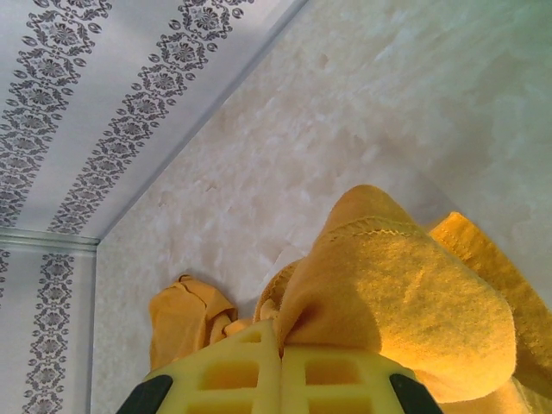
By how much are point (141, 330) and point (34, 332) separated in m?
0.36

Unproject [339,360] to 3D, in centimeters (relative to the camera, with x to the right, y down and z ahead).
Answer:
(1.3, 3.0, 6.8)

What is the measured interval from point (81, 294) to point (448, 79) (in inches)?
35.41

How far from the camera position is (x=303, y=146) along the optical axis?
14.16 inches

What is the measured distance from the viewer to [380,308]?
0.07 metres

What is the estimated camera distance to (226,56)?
48.1cm

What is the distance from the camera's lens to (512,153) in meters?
0.21

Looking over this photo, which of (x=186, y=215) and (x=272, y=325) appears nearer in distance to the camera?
(x=272, y=325)

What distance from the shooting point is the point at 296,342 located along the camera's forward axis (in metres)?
0.07

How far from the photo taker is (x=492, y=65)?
0.23m

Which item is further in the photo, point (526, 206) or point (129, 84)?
point (129, 84)

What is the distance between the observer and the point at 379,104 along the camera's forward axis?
29.7 centimetres

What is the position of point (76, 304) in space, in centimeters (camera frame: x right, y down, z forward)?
(-48.6, 22.9, 81.8)

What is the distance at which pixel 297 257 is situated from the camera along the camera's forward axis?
338 mm

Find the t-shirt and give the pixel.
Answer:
(405, 285)

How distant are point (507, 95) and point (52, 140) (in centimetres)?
63.2

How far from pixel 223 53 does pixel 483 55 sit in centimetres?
34.3

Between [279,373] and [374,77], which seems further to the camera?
[374,77]
